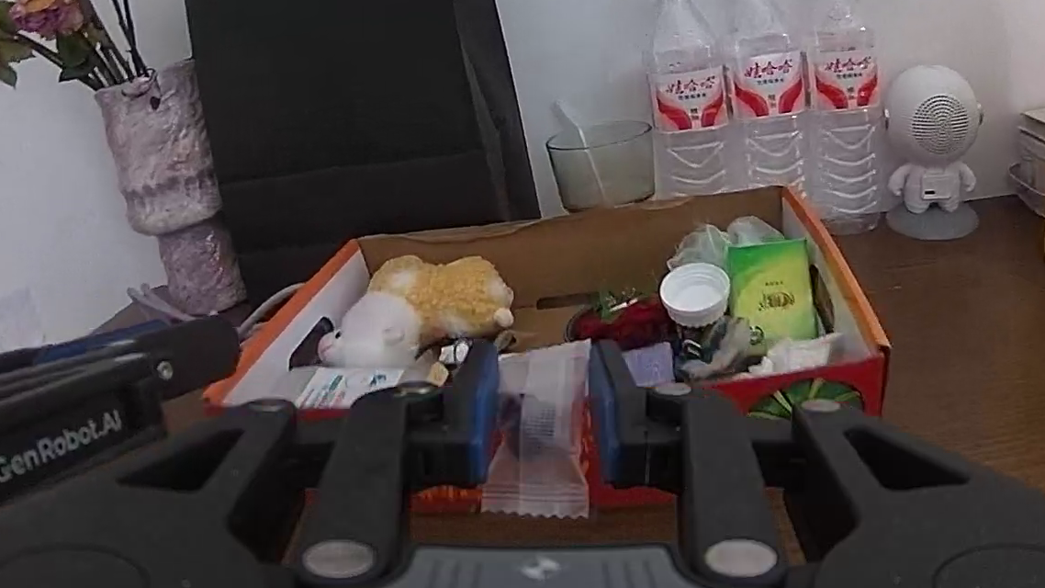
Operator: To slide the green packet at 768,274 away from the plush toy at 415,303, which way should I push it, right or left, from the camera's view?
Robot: right
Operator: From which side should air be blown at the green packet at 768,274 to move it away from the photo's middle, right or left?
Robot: left
